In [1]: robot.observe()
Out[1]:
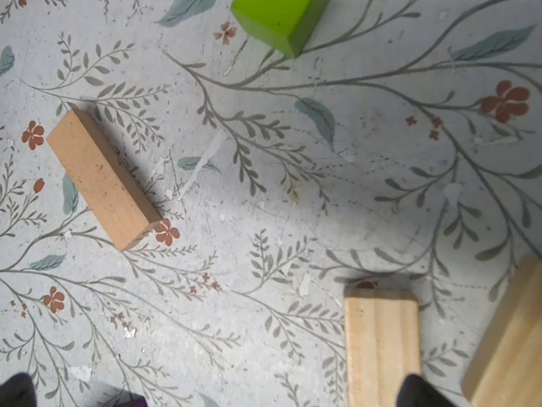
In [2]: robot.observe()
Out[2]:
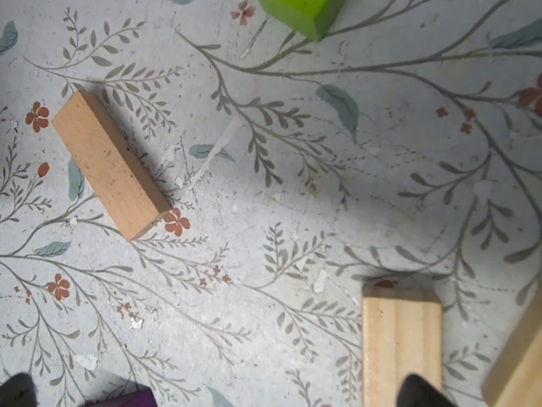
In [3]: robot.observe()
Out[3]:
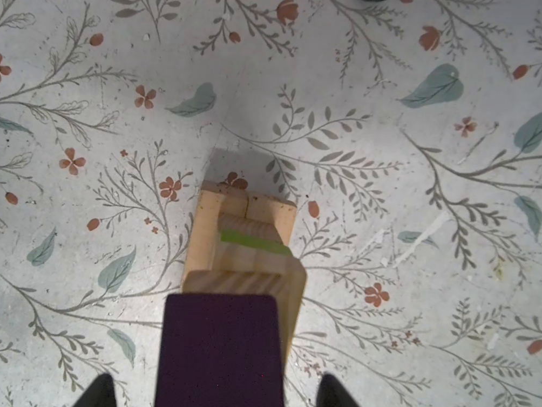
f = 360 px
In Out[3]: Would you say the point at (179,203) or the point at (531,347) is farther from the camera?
point at (531,347)
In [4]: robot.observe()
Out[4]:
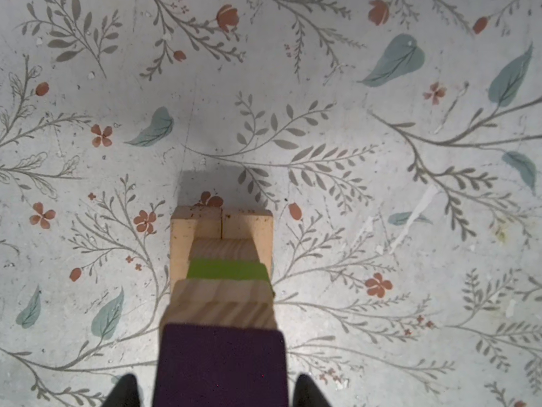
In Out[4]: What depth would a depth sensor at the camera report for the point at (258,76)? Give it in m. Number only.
0.191
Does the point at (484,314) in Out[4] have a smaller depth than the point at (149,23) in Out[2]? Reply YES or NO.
NO
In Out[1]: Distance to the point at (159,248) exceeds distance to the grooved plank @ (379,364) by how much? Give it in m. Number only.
0.031
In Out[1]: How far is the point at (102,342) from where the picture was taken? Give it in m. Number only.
0.206
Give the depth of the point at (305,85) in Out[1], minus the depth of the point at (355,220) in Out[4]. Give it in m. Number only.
-0.037
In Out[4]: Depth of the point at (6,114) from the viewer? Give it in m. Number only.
0.176
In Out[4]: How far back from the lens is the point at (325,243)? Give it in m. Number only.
0.212
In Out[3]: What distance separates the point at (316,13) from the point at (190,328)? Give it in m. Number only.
0.171
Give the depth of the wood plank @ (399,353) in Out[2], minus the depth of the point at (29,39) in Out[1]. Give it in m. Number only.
-0.042
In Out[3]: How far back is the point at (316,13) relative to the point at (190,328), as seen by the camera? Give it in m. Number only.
0.110
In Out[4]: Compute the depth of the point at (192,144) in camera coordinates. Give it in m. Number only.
0.192
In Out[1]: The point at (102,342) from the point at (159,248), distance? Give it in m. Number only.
0.067
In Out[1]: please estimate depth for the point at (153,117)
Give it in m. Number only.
0.190
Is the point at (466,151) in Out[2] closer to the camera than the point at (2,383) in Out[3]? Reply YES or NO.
YES
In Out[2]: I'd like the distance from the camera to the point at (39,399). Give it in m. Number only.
0.217
